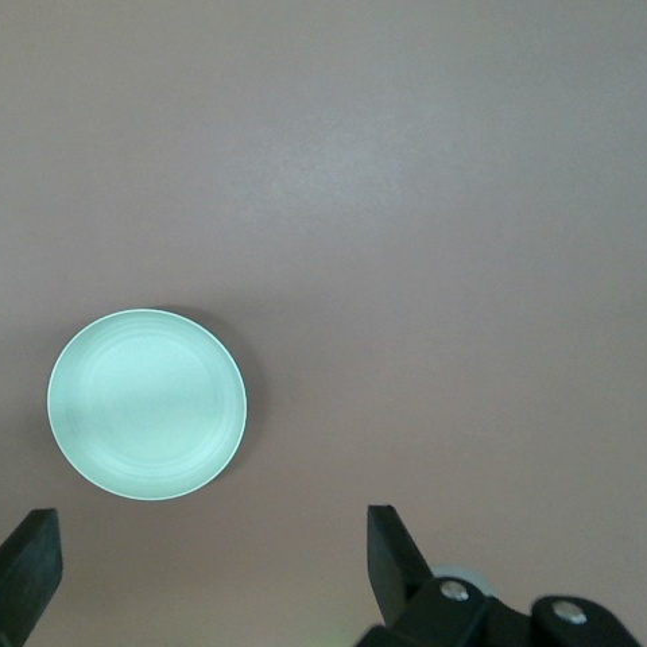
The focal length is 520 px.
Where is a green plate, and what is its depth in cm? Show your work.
Location: (144, 390)
Edges: (77, 334), (216, 474)
Span in the image = √((216 − 77)² + (474 − 334)²) = 197 px
True span ≈ 22.2 cm
Distance = focal length × true span / span in the image = 520 × 22.2 / 197 = 58.6 cm
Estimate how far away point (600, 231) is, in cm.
57.1
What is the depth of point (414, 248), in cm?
57.8
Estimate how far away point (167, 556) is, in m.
0.649
